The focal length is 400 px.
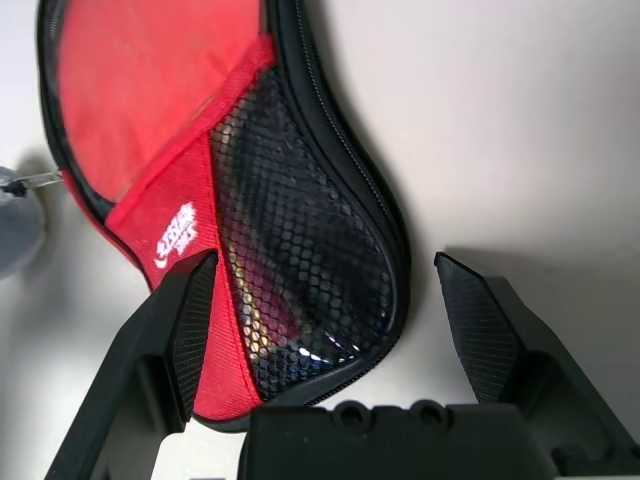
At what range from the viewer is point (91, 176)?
0.242 metres

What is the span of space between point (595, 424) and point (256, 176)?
5.62 inches

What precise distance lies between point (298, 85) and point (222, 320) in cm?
11.0

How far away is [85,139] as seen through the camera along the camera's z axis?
244 mm

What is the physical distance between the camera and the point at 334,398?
0.180 meters

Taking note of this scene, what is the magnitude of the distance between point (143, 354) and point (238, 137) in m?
0.119

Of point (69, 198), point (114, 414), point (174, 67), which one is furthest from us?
point (69, 198)

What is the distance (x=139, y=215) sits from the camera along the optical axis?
21.1cm

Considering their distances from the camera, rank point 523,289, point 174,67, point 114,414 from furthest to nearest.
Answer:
point 174,67
point 523,289
point 114,414

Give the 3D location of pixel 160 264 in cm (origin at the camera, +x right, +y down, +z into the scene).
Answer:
(-8.0, 1.3, 20.3)

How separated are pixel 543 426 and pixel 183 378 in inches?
3.18

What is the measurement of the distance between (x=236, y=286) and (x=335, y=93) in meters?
0.097

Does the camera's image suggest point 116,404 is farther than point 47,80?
No

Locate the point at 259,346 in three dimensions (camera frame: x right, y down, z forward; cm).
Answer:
(-2.5, 4.8, 17.6)

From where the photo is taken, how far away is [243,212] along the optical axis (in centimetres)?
17.7

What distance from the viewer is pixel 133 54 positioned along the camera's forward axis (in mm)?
219

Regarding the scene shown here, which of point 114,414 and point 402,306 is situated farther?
point 402,306

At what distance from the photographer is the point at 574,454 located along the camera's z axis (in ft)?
0.238

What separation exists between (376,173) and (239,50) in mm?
87

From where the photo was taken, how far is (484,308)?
0.103 metres

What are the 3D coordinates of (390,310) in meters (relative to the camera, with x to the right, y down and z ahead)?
(0.029, 0.027, 0.152)

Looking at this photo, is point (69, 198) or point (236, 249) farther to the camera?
point (69, 198)

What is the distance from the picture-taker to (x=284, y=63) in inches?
6.54
